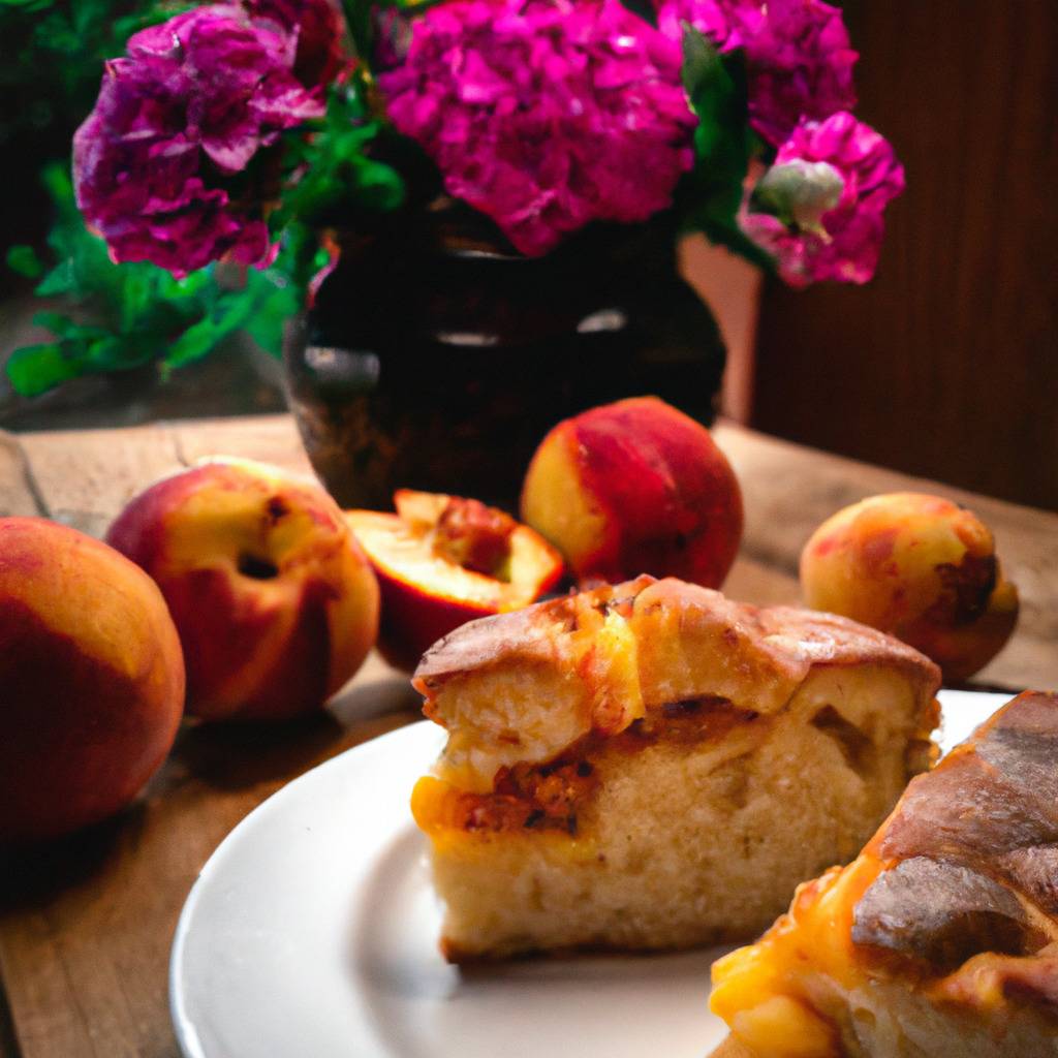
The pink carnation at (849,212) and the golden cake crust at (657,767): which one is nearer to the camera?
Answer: Between the golden cake crust at (657,767) and the pink carnation at (849,212), the nearer to the camera turns out to be the golden cake crust.
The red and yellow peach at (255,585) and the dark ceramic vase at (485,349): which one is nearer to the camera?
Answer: Between the dark ceramic vase at (485,349) and the red and yellow peach at (255,585), the nearer to the camera turns out to be the red and yellow peach.
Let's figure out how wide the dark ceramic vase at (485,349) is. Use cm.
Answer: The true width of the dark ceramic vase at (485,349) is 14.2 cm.
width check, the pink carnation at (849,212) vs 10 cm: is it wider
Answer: Nope.
